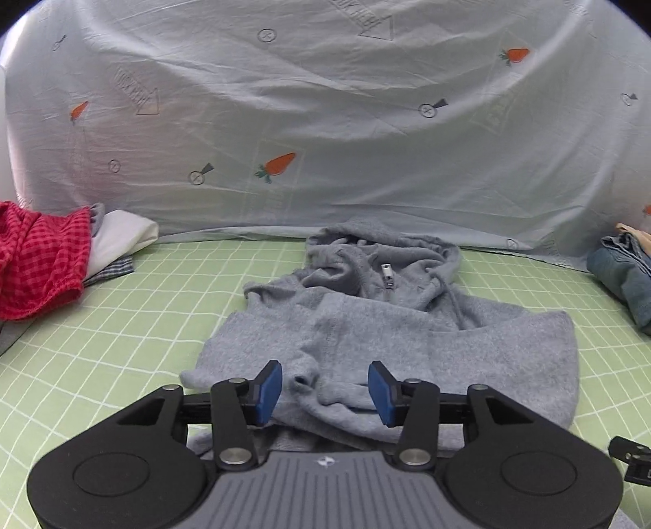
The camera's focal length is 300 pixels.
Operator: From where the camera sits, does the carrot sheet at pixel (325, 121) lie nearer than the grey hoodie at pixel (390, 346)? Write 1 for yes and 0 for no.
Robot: 0
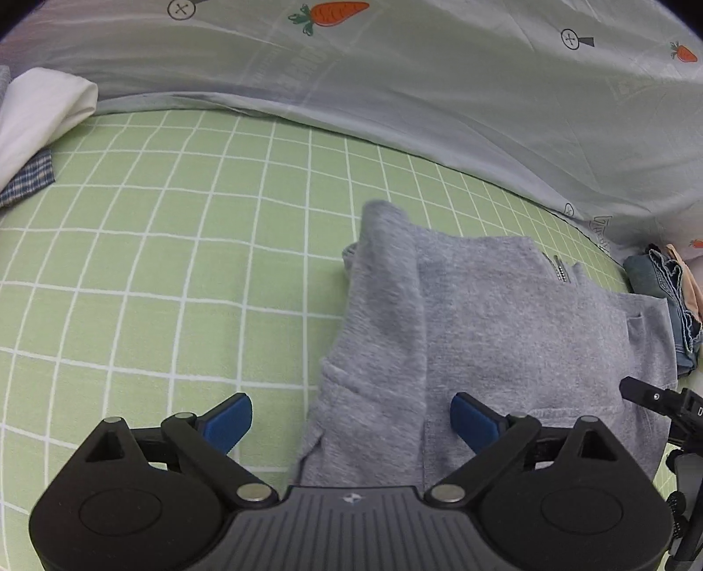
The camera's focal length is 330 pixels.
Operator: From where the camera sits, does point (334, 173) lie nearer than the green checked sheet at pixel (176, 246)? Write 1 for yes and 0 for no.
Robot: 0
